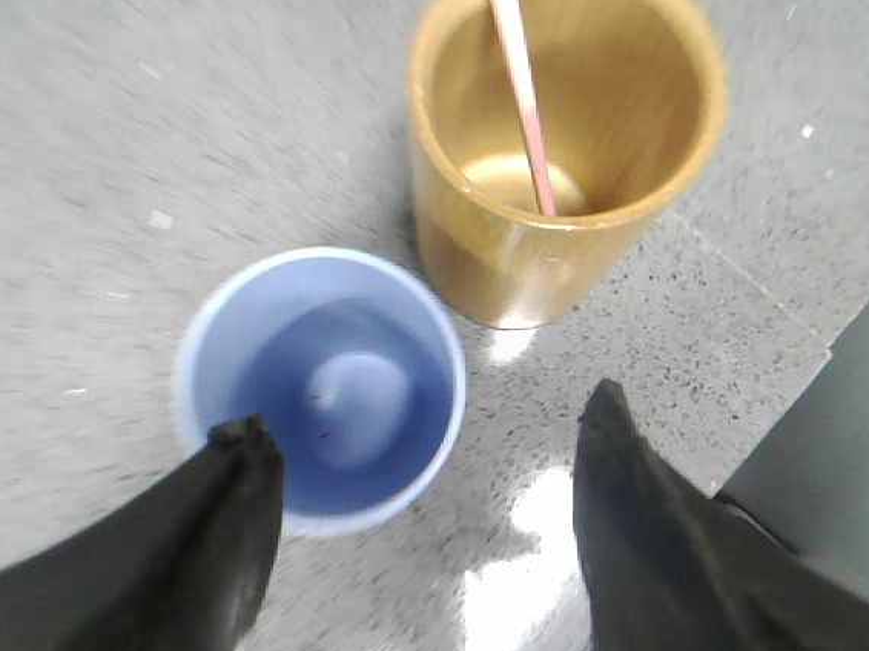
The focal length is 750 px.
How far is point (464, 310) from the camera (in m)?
0.31
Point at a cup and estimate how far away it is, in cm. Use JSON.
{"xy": [326, 340], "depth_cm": 30.2}
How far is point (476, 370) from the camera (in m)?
0.32
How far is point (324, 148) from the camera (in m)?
0.34
